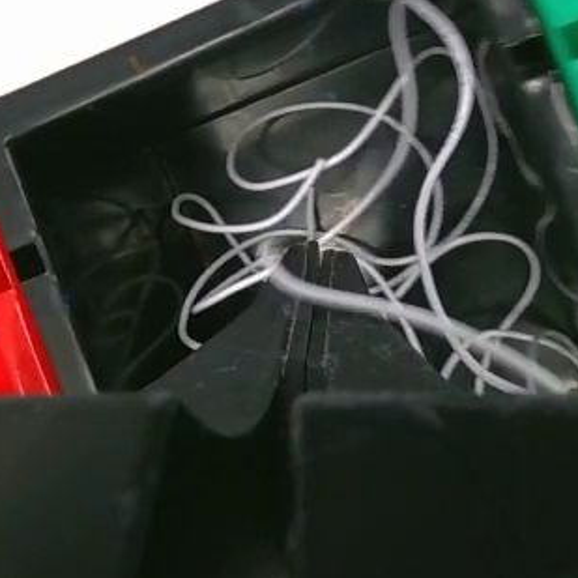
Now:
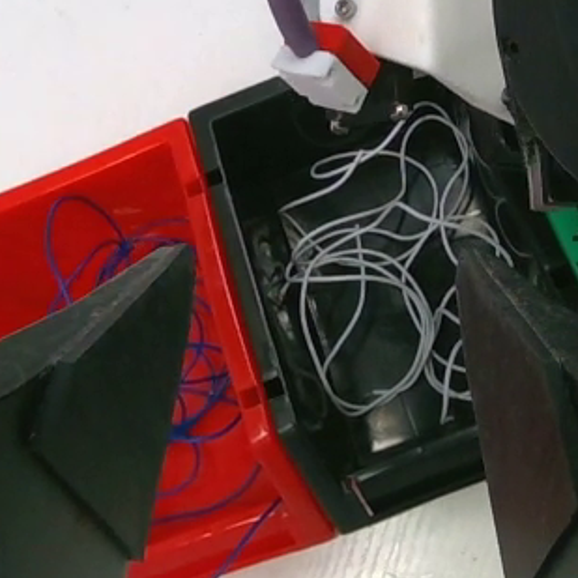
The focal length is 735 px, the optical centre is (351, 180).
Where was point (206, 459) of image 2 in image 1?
hidden
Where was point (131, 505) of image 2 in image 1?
on the gripper
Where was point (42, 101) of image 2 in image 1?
out of view
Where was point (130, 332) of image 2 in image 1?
on the gripper
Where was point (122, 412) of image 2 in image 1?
on the gripper
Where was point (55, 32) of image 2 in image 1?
out of view
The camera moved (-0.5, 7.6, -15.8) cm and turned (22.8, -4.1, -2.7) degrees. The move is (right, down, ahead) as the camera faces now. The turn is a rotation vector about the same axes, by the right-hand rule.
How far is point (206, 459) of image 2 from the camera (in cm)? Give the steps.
In image 1: hidden, so can't triangulate
Depth by eye ~ 33.4 cm
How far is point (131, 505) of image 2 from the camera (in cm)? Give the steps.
In image 1: it moves with the camera, so can't triangulate
Depth by eye ~ 10.8 cm
